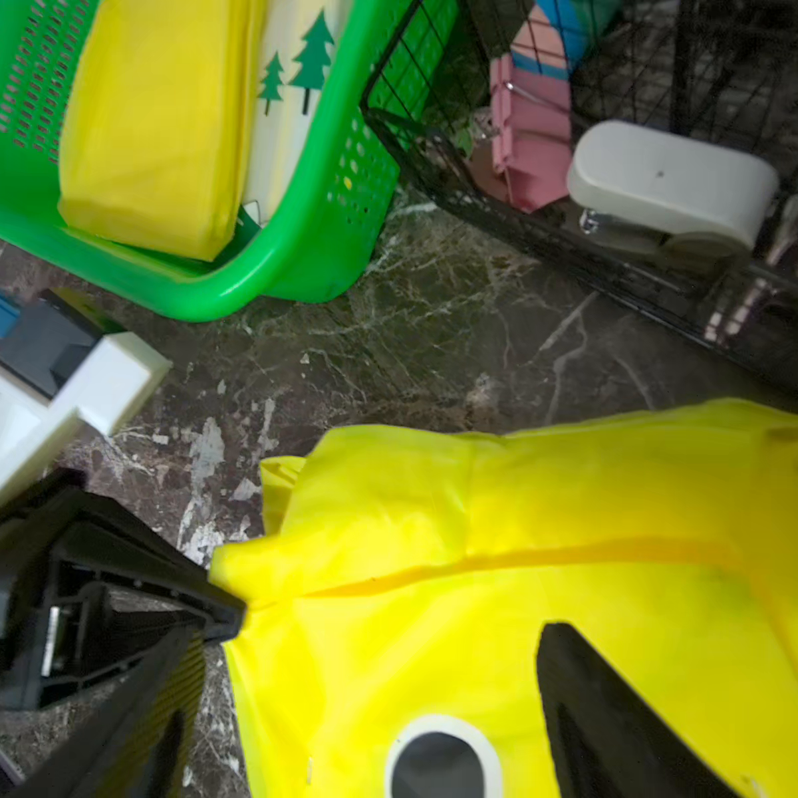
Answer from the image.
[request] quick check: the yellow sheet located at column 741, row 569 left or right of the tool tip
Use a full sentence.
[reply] Relative to the gripper, the yellow sheet located at column 741, row 569 is on the right.
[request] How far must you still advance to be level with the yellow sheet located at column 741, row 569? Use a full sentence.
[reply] To be level with the yellow sheet located at column 741, row 569, the gripper must still advance 4.0 centimeters.
